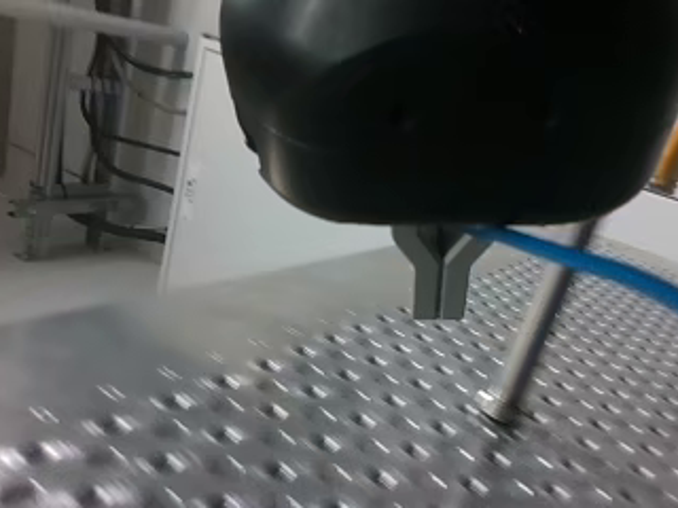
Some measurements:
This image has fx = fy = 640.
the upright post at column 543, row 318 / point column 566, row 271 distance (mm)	18
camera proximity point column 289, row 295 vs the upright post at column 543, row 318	upright post at column 543, row 318
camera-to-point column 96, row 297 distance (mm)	1735
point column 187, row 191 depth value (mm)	1632
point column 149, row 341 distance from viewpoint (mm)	217
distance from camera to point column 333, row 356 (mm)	240
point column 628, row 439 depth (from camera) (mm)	233
